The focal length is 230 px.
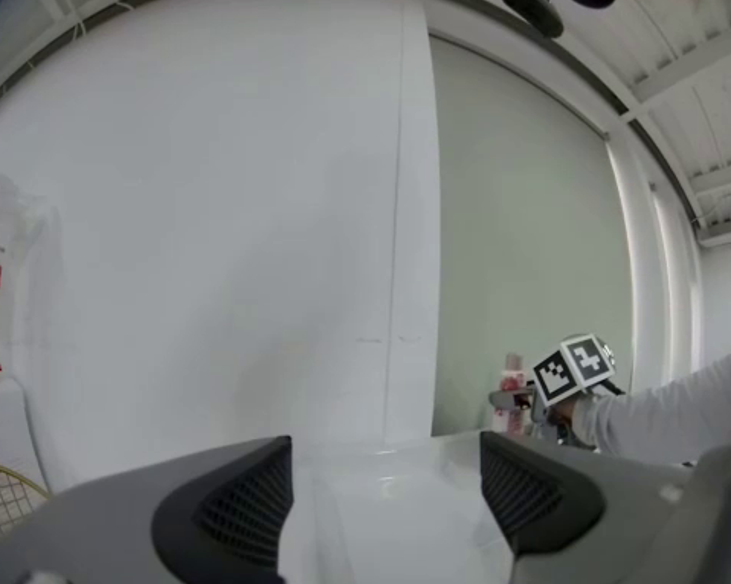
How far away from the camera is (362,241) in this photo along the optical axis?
1.360 feet

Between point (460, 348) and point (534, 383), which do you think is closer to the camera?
point (534, 383)

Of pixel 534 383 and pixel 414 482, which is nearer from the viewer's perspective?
pixel 534 383

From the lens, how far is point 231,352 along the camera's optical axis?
347mm

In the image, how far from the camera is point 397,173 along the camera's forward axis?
452 mm

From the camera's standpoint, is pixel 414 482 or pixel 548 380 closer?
pixel 548 380

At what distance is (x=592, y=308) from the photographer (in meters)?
0.725

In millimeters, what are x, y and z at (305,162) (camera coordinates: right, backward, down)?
(-117, -426, -255)

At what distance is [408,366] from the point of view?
0.386 metres

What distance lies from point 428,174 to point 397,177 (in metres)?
0.070

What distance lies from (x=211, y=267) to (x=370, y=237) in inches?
11.17

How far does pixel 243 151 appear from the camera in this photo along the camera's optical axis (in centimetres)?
41.1

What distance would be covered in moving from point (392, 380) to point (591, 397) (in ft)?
0.984

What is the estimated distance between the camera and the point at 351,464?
0.306m

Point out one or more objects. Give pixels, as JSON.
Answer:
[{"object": "white bench", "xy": [397, 578]}]

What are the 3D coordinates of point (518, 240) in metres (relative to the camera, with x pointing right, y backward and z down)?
(0.499, -0.674, -0.187)

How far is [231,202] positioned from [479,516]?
2.226ft

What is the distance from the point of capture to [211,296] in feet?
1.174
